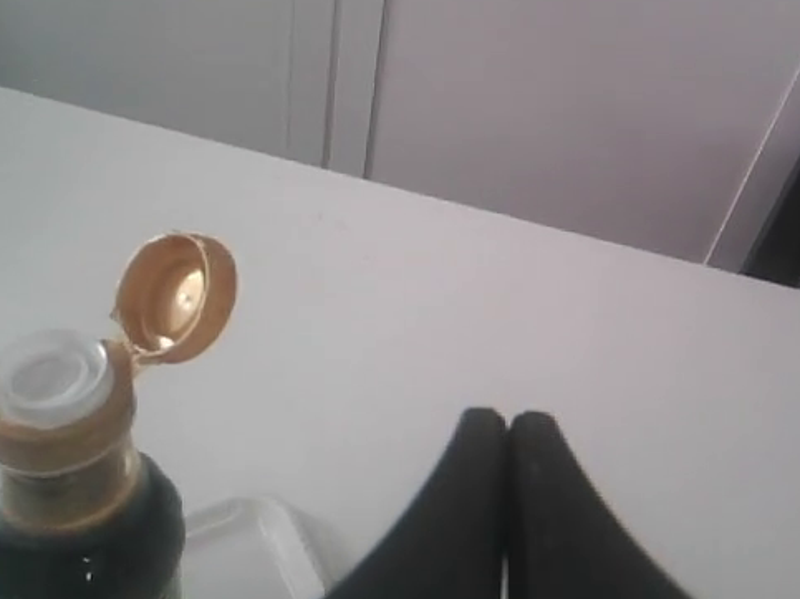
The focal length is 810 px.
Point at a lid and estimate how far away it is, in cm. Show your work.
Location: (176, 292)
Opposite edges: (174, 234), (174, 363)
Size in pixels = 363 - 234 = 129 px
True size ~ 4.0 cm
Distance from the camera = focal length * true size / size in pixels = 810 * 4.0 / 129 = 25.1 cm
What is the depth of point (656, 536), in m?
0.51
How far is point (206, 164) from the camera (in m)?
0.73
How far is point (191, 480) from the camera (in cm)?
48.4
